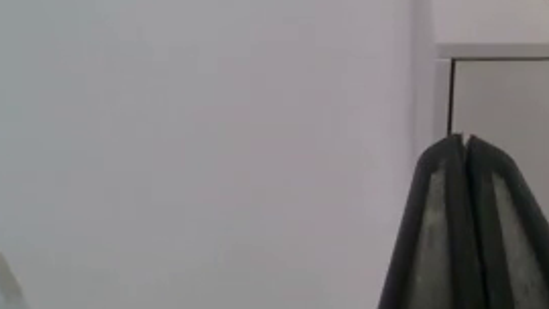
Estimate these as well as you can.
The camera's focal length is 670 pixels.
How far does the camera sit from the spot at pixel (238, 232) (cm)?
roughly 93.1 centimeters
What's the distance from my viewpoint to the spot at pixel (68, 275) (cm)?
roughly 101.2 centimeters
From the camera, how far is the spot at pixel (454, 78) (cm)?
roughly 41.5 centimeters
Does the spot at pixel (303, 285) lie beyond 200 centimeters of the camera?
no
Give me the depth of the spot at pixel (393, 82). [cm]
roughly 76.9 centimeters
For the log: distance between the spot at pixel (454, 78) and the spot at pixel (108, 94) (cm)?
roughly 51.3 centimeters
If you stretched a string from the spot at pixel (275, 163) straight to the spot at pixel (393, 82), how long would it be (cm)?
roughly 18.9 centimeters
